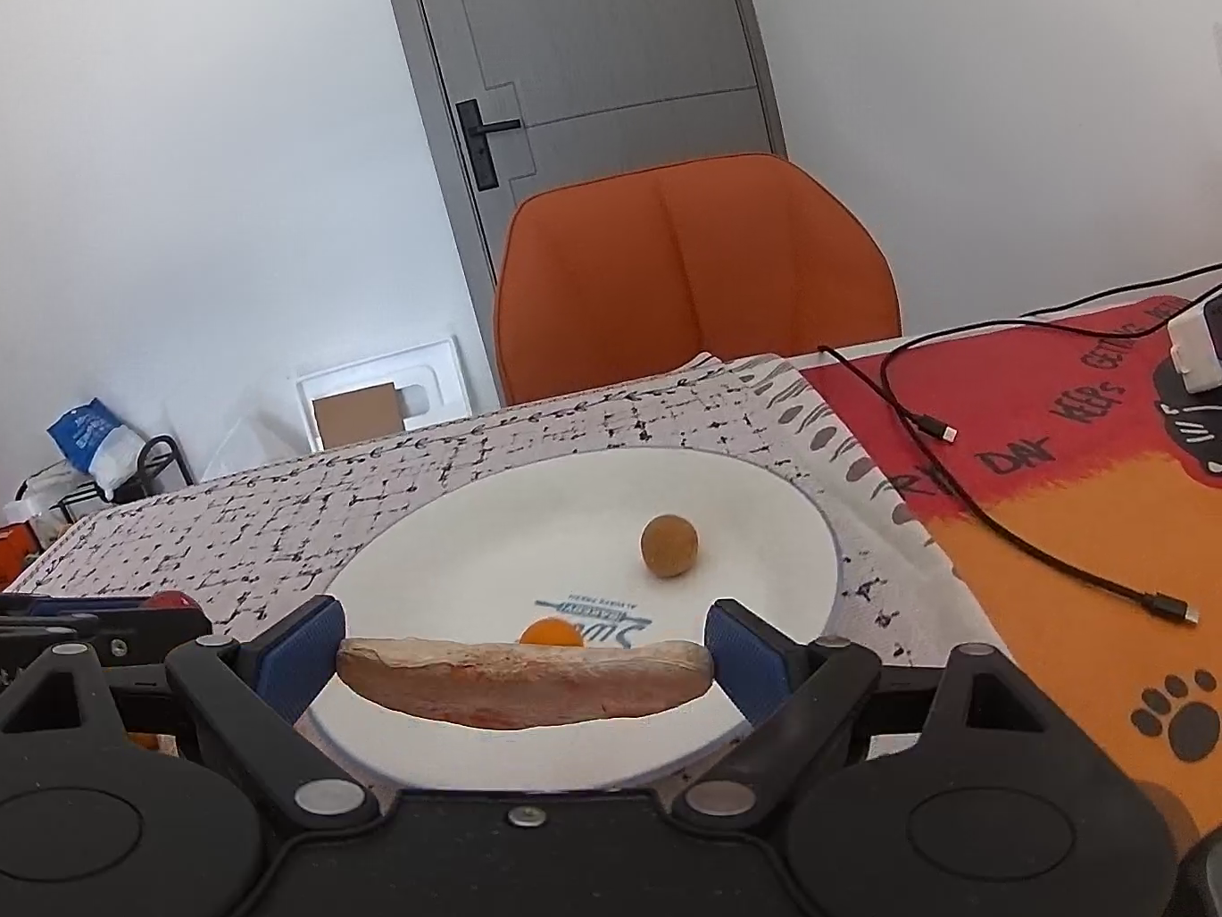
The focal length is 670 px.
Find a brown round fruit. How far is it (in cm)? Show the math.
Position in the image: (669, 539)
Endpoints: (669, 514), (669, 578)
Size in the image = 578 - 514 = 64 px
Physical size ≈ 2.7 cm
Distance = focal length · physical size / size in the image = 670 · 2.7 / 64 = 28.3 cm
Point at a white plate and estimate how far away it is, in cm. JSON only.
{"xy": [530, 543], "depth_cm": 31.7}
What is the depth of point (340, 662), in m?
0.12
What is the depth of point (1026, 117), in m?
0.61
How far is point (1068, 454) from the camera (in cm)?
27.9
